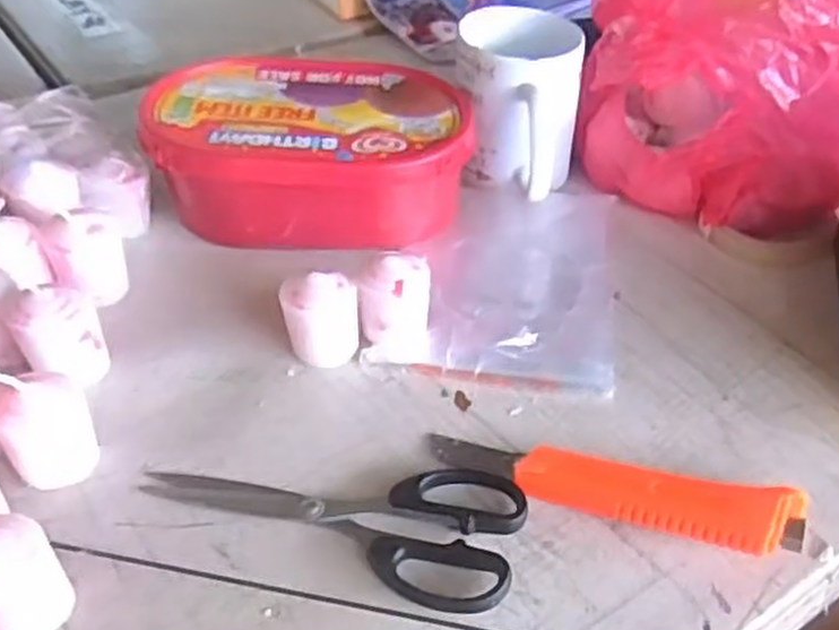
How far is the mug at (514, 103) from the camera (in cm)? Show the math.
Edge pixels: (532, 8), (532, 201)
Real size parallel to the image plane ≈ 12.4 cm
Apparent size = 201 - 8 = 193 px
Focal length ≈ 850 px
Depth = focal length * real size / apparent size = 850 * 12.4 / 193 = 54.6 cm
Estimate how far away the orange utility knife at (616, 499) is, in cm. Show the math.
Edge pixels: (437, 458), (807, 520)
Real size parallel to the image plane ≈ 17.5 cm
Apparent size = sqrt((807 - 437)^2 + (520 - 458)^2) = 375 px
Depth = focal length * real size / apparent size = 850 * 17.5 / 375 = 39.7 cm
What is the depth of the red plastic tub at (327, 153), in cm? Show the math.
Edge pixels: (138, 140), (476, 145)
Real size parallel to the image plane ≈ 21.2 cm
Apparent size = sqrt((476 - 138)^2 + (145 - 140)^2) = 338 px
Depth = focal length * real size / apparent size = 850 * 21.2 / 338 = 53.3 cm
